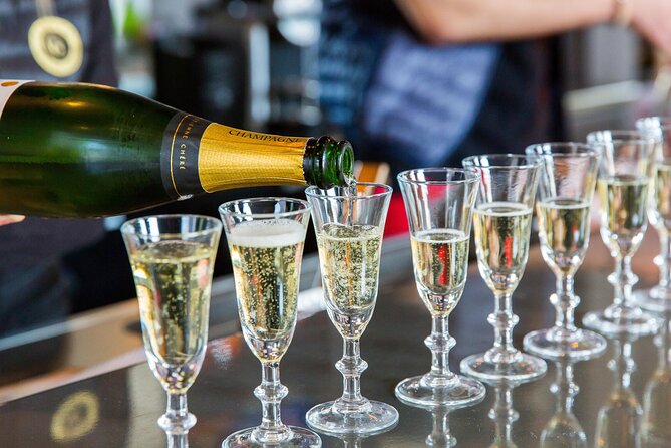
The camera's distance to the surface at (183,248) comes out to 90 cm.
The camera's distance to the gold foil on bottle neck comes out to 102 cm.
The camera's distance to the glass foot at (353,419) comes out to 102 cm.
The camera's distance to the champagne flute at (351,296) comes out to 101 cm.
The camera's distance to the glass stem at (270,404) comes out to 99 cm.
